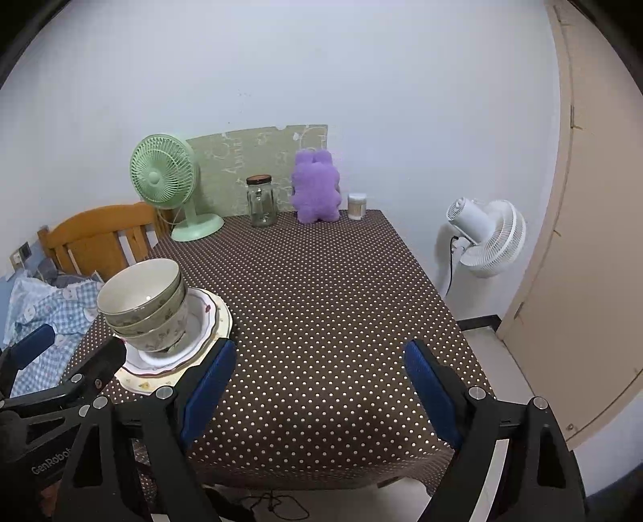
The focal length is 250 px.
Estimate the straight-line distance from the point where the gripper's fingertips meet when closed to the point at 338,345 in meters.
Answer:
0.219

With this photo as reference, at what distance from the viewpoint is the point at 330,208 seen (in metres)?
0.668

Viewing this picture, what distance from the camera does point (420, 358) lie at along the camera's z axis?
0.311 feet

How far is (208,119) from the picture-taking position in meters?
0.589

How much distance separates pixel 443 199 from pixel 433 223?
0.099 metres

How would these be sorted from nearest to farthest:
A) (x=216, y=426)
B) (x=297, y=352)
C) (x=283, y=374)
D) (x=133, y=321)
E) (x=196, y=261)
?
(x=133, y=321)
(x=216, y=426)
(x=283, y=374)
(x=297, y=352)
(x=196, y=261)

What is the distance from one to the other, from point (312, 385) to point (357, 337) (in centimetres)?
10.3

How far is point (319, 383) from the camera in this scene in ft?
0.937

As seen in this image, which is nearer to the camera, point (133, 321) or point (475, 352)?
point (133, 321)

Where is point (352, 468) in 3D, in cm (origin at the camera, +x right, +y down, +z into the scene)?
(3.4, 19.8, 19.5)

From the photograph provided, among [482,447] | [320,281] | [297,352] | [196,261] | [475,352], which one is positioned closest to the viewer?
[482,447]

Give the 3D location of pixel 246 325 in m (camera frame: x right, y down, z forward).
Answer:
(-0.114, 0.078, 0.370)

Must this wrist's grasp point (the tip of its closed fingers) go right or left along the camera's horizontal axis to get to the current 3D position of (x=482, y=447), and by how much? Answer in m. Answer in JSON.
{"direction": "right", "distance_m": 0.044}

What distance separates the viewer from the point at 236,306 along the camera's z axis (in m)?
0.405

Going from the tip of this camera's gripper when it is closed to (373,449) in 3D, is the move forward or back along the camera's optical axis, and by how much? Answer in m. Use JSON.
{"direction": "forward", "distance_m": 0.081}

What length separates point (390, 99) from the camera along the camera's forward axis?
59.0cm

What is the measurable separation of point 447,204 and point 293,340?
2.510 ft

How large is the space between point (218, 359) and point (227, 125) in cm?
74.7

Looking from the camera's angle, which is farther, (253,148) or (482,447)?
(253,148)

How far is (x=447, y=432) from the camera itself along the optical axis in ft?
0.206

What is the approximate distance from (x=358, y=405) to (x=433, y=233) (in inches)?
30.76

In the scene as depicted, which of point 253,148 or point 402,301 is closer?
point 402,301

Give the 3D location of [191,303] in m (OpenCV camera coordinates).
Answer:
(-0.201, 0.044, 0.350)

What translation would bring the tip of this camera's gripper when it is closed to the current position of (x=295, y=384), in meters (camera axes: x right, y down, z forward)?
(-0.031, 0.099, 0.156)

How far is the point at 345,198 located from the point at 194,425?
2.568ft

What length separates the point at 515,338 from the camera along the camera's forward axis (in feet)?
3.329

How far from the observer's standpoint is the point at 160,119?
555mm
